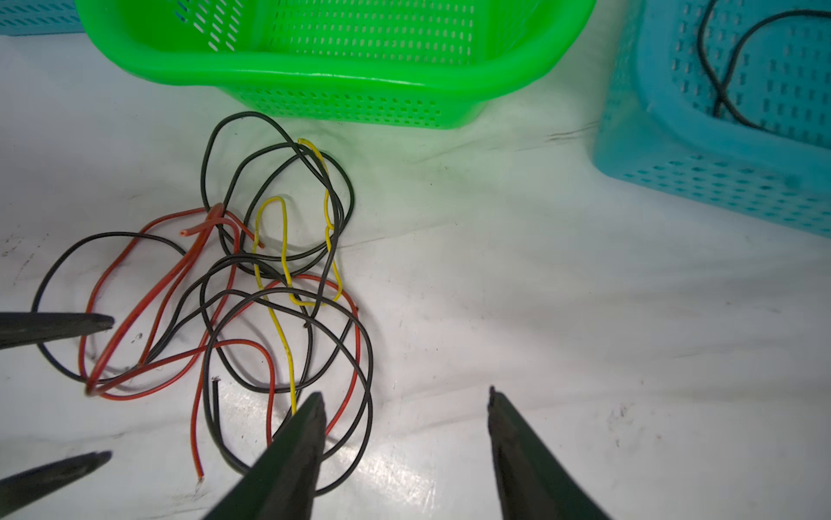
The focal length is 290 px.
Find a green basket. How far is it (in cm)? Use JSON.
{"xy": [483, 49], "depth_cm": 22.5}
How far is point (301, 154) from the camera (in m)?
0.210
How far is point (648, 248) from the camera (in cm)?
20.4
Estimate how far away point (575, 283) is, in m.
0.205
